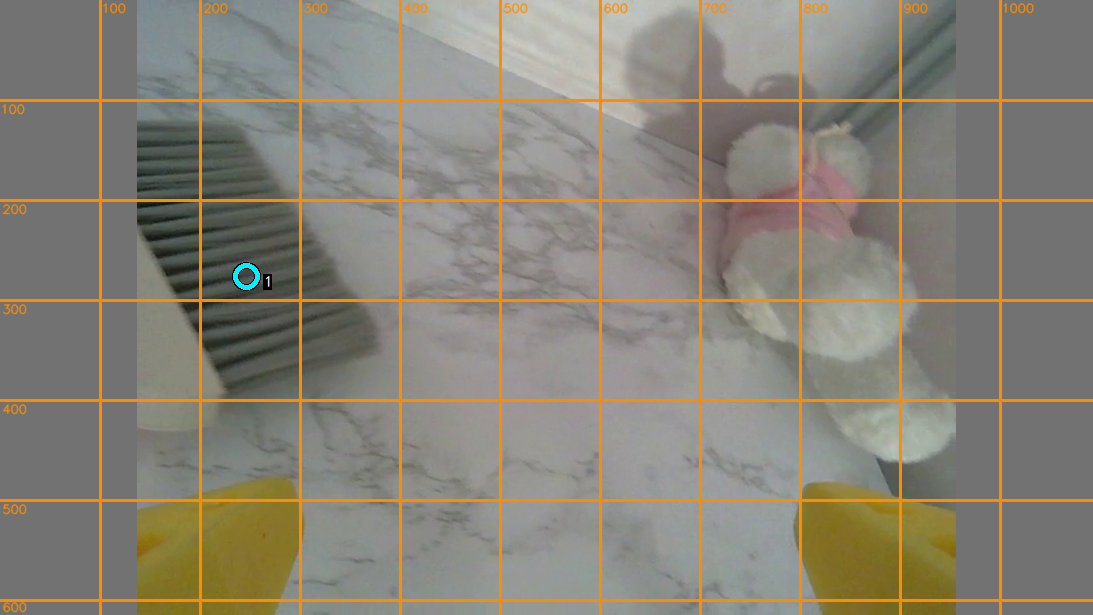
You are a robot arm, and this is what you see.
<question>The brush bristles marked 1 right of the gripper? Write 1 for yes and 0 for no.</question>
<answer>0</answer>
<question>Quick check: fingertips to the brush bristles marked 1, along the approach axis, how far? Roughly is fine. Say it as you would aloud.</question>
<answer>thirteen centimetres</answer>
